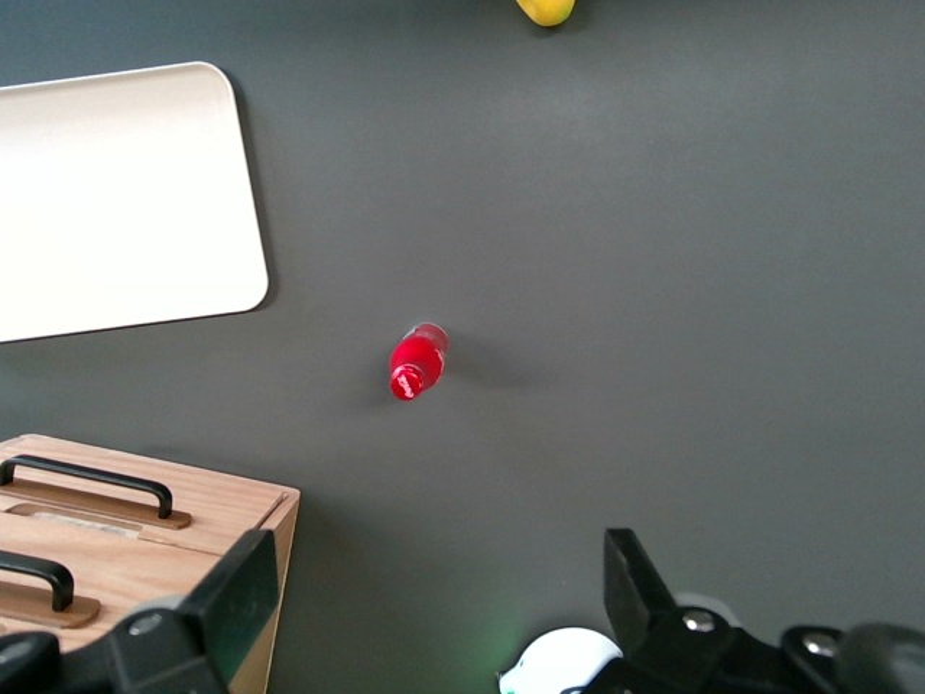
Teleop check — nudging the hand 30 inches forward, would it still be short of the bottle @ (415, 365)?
No.
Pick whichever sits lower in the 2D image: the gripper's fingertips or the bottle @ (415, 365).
In the 2D image, the gripper's fingertips appear lower than the bottle @ (415, 365).
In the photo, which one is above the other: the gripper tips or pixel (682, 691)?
The gripper tips appear above pixel (682, 691) in the photo.
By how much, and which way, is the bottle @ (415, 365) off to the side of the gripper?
Looks like 39 millimetres to the left.
